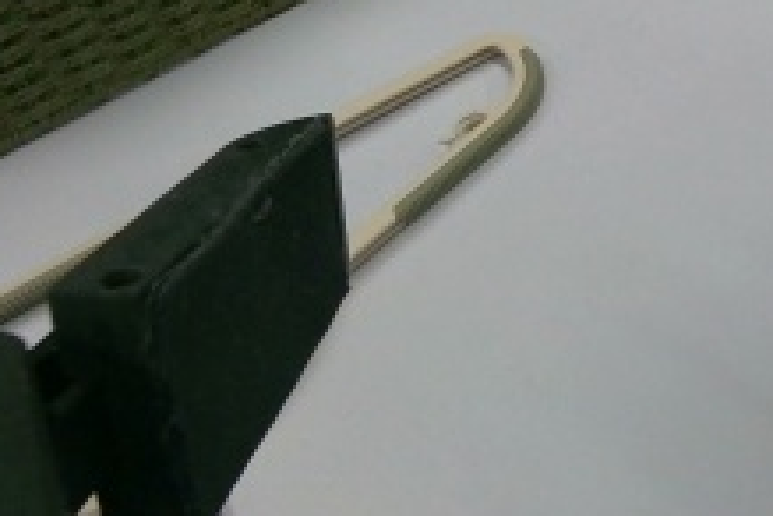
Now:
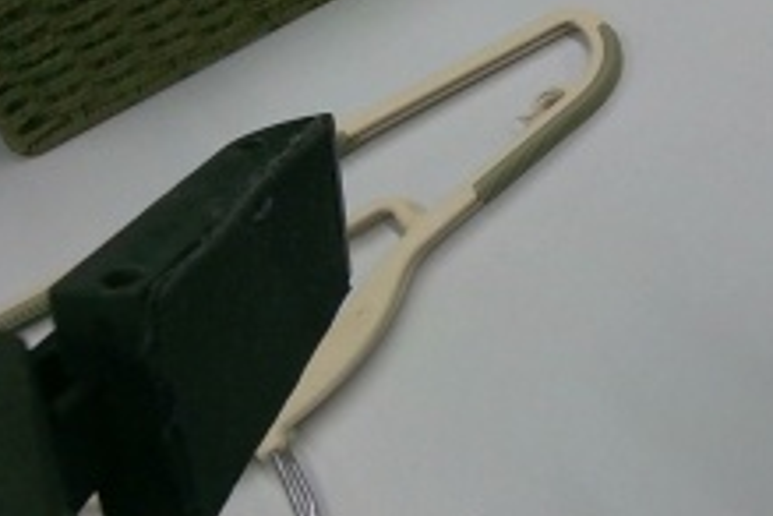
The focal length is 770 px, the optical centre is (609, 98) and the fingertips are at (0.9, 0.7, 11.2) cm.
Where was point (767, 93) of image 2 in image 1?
[685, 114]
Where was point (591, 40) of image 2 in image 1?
[513, 64]
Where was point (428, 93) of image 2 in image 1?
[351, 118]
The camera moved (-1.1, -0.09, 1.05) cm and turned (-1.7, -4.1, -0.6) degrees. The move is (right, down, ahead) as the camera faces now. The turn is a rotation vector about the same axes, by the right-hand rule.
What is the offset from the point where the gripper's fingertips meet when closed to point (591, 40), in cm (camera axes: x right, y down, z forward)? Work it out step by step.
In image 1: (513, 64)
Lens distortion: small
Corrected for the turn = (513, 64) rotated by (1.7, 4.1, 0.6) degrees = (569, 41)
Disparity in x = 569 − 591 = -22 px
Pixels from centre = 569 − 609 = -40 px
Depth = (focal length × move right − pixels from centre × move ahead) / disparity = (770 × (-1.1) − (-40) × 1.05) / (-22) = (-847 − (-42)) / (-22) = -805 / (-22) = 36.6 cm
Right of the camera = (x − centre x) × depth / focal length = (591 − 609) × 36.6 / 770 = -0.9 cm
Down from the camera = (y − centre y) × depth / focal length = (40 − 98) × 36.6 / 770 = -2.8 cm
Offset = (right, down, depth) − fingertips = (-0.9, -2.8, 36.6) − (0.9, 0.7, 11.2) = (-1.8, -3.5, 25.4) cm
Between the fingers? no
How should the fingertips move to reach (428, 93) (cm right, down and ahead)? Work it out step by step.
In image 1: (351, 118)
Lens distortion: small, but the parallax is too slight for a reliable depth
Depth ≈ 36.1 cm
Right of the camera = (x − centre x) × depth / focal length = (428 − 609) × 36.1 / 770 = -8.5 cm
Down from the camera = (y − centre y) × depth / focal length = (93 − 98) × 36.1 / 770 = -0.2 cm
Offset = (right, down, depth) − fingertips = (-8.5, -0.2, 36.1) − (0.9, 0.7, 11.2) = (-9.4, -0.9, 24.9) cm
Between the fingers? no
